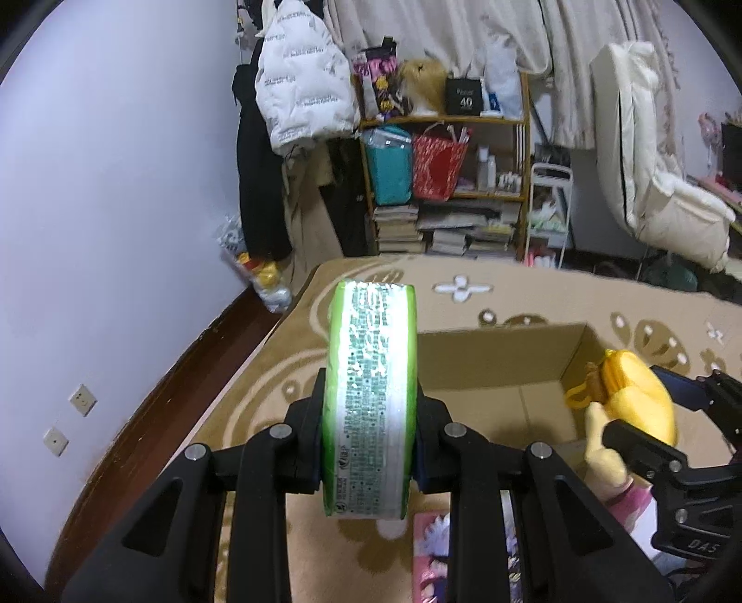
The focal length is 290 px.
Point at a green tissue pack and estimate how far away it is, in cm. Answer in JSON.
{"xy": [371, 394], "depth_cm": 7.7}
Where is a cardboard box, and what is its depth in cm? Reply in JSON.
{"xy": [510, 371], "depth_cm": 32.5}
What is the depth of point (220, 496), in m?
0.06
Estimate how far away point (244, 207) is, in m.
1.01
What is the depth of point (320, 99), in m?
0.73
